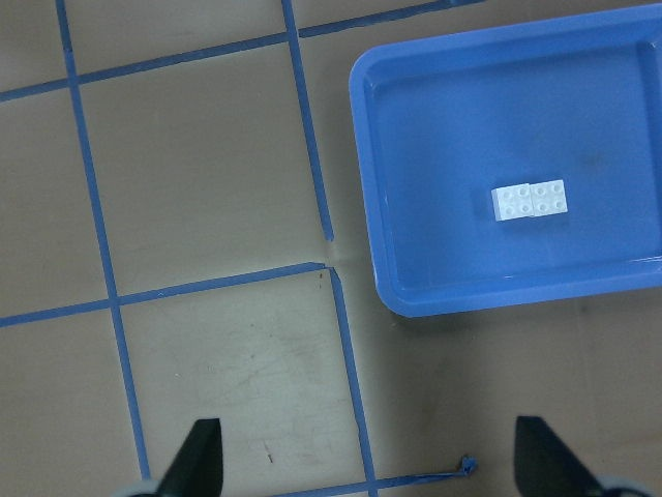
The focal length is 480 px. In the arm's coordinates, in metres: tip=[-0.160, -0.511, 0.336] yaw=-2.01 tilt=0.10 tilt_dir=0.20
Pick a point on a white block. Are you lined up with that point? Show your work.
White block: pixel (548, 196)
Spot straight below the gripper: (365, 296)
Gap right in the image: about 0.180 m
Gap up in the image: about 0.102 m
Image right, in the arm's axes = (cos(yaw), sin(yaw)) = (cos(-2.01), sin(-2.01)) = (-0.425, -0.905)
Image up, in the arm's axes = (-sin(yaw), cos(yaw)) = (0.905, -0.425)
Move = gap right * image right + gap up * image up = 0.180 * (-0.425, -0.905) + 0.102 * (0.905, -0.425) = (0.016, -0.206) m
Goal = tip + move = (-0.160, -0.511) + (0.016, -0.206) = (-0.144, -0.717) m
Distance to move = sqrt(0.016^2 + (-0.206)^2) = 0.207 m
Lined up (within 0.02 m)? 0.207 >= 0.02, so no
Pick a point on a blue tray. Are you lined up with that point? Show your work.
Blue tray: pixel (465, 114)
Spot straight below the gripper: (365, 296)
Gap right in the image: about 0.104 m
Gap up in the image: about 0.188 m
Image right, in the arm's axes = (cos(yaw), sin(yaw)) = (cos(-2.01), sin(-2.01)) = (-0.425, -0.905)
Image up, in the arm's axes = (-sin(yaw), cos(yaw)) = (0.905, -0.425)
Move = gap right * image right + gap up * image up = 0.104 * (-0.425, -0.905) + 0.188 * (0.905, -0.425) = (0.126, -0.174) m
Goal = tip + move = (-0.160, -0.511) + (0.126, -0.174) = (-0.034, -0.685) m
Distance to move = sqrt(0.126^2 + (-0.174)^2) = 0.215 m
Lined up (within 0.02 m)? 0.215 >= 0.02, so no
